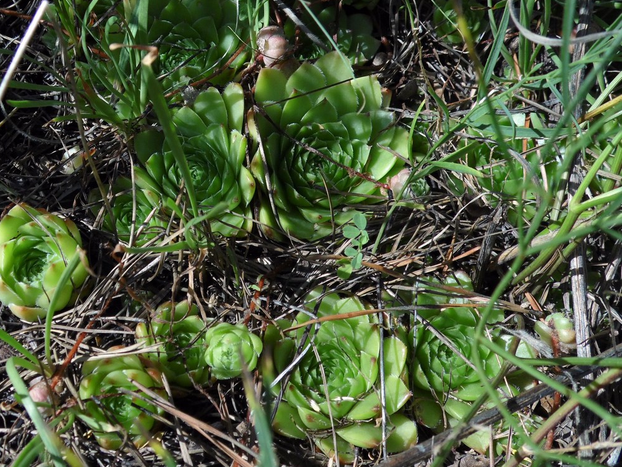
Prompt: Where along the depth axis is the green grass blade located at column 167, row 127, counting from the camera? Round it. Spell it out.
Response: Twenty-three centimetres.

